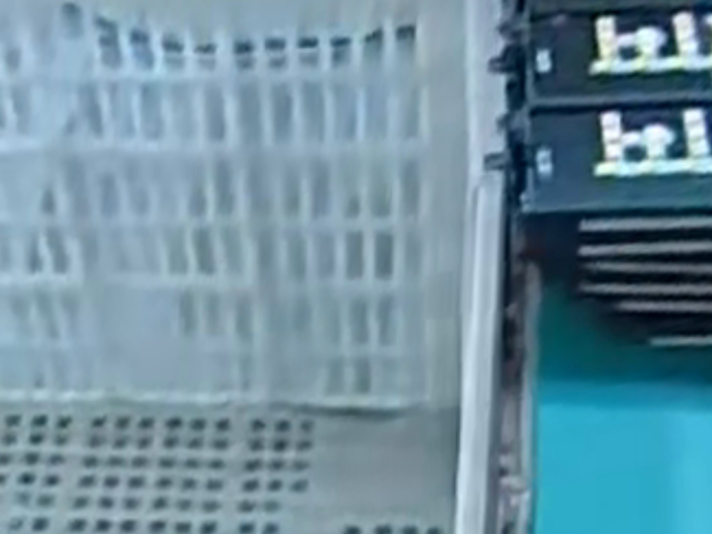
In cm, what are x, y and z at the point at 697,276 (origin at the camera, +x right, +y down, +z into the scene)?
(8.0, 0.2, 40.4)

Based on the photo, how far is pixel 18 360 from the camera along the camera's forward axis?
4.249 feet

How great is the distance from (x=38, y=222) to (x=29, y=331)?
0.385 ft

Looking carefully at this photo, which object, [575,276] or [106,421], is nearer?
[575,276]

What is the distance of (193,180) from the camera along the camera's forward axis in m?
1.132

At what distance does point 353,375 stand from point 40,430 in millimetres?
239

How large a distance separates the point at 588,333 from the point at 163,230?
79.0cm

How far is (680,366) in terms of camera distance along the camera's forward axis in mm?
407

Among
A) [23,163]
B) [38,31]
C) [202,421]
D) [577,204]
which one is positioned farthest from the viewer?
[202,421]

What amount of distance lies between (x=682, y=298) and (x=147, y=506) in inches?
33.80

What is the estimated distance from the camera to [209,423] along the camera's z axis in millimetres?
1266

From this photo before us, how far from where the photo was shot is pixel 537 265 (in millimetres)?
407

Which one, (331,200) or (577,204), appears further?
(331,200)

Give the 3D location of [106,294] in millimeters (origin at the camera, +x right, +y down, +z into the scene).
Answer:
(-180, 20, 1231)

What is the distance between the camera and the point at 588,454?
395 mm

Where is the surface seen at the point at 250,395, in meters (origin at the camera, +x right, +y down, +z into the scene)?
(-0.079, 0.096, 1.286)

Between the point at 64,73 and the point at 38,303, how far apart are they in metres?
0.241

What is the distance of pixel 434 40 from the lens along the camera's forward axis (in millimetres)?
1077

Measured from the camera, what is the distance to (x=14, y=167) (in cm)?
115.0

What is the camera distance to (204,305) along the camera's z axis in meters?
1.236

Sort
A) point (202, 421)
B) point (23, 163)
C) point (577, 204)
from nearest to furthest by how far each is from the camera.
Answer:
point (577, 204) → point (23, 163) → point (202, 421)

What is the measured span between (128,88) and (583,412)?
0.718m

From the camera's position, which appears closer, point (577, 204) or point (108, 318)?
point (577, 204)
